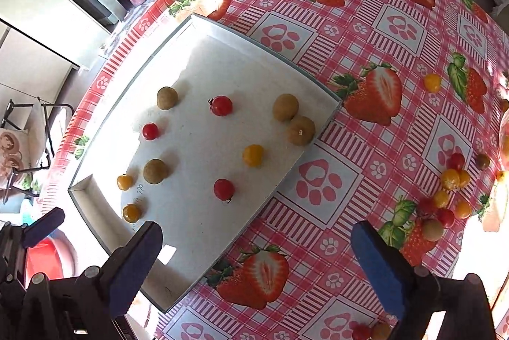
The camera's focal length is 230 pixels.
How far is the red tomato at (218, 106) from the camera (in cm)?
23.0
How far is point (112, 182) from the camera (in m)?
0.251
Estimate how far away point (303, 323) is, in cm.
20.2
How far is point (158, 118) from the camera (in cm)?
25.2
